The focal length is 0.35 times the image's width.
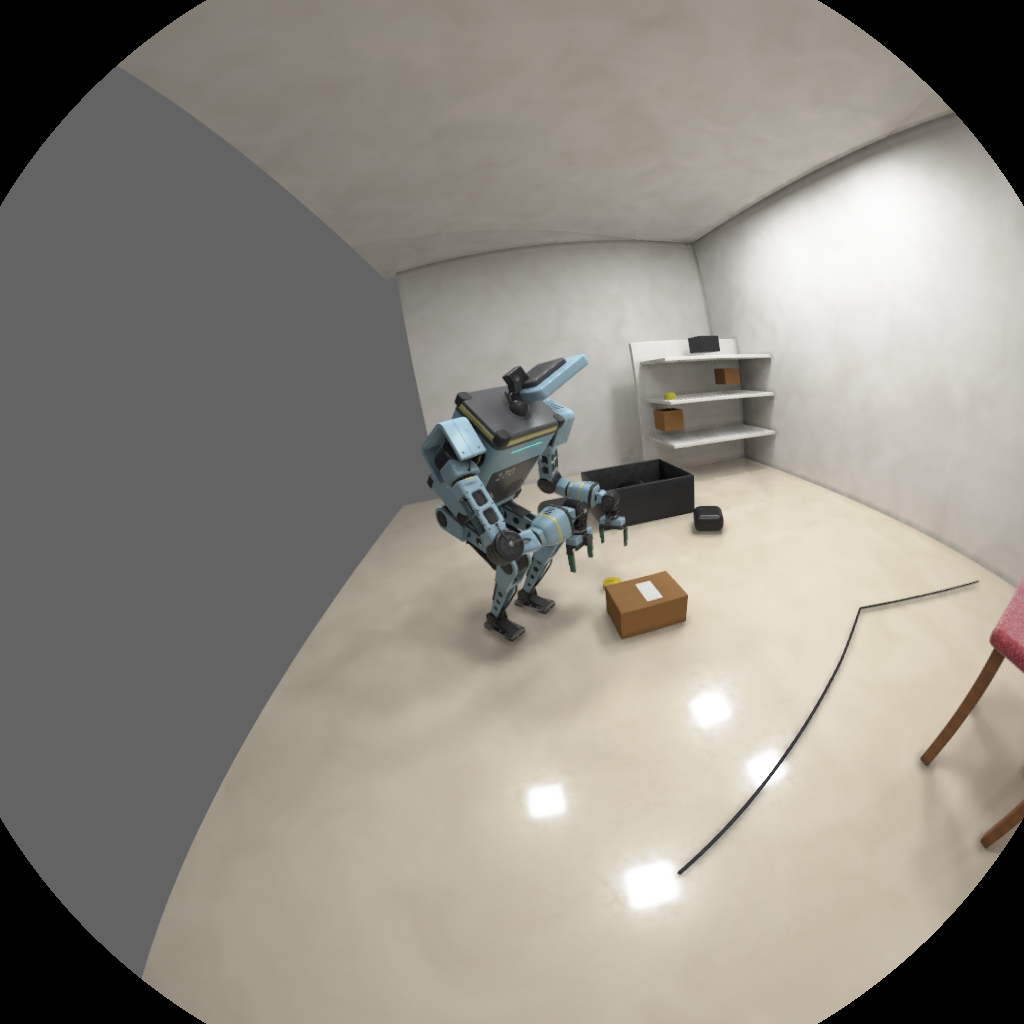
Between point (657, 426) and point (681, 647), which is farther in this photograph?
point (657, 426)

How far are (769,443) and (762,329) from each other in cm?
111.8

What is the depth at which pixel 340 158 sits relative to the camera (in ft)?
3.527

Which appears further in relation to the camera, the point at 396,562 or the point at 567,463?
the point at 567,463

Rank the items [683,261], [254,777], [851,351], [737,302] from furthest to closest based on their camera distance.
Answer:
[683,261]
[737,302]
[851,351]
[254,777]

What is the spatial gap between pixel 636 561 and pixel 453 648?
1089mm

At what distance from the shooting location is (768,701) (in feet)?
2.788

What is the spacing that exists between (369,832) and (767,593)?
1.811m

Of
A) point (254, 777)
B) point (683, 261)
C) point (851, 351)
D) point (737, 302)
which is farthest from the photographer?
point (683, 261)

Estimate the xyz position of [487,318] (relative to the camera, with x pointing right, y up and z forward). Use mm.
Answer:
(-247, 1952, 3265)

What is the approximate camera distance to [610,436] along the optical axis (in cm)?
371.1

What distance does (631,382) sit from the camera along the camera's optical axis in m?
3.526

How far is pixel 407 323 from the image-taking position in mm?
3236

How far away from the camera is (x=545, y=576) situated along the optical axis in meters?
1.964

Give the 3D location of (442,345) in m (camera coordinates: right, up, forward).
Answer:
(-0.705, 1.688, 3.335)

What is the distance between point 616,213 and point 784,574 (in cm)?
314.6

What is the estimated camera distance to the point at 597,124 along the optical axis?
110.9cm

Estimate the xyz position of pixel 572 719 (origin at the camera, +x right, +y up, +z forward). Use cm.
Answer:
(19.8, -68.0, 103.3)

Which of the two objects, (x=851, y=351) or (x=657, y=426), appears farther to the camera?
(x=657, y=426)

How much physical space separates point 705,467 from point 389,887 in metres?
3.861

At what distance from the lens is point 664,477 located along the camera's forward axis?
2.766m

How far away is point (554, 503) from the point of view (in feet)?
8.332

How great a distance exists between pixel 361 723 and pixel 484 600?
90.7 cm
